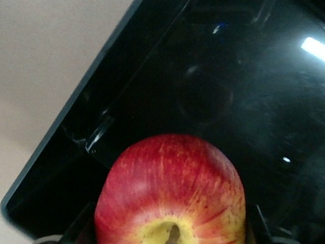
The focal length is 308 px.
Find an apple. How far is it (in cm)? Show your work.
Position in the image: (171, 214)
Opposite edges: (95, 215), (245, 215)
Apparent span = 245 − 95 = 150 px
Physical span ≈ 6.8 cm
Depth = focal length × physical span ÷ apparent span = 308 × 6.8 ÷ 150 = 14.0 cm
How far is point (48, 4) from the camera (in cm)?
25.5
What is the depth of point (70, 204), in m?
0.242
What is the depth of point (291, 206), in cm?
28.5
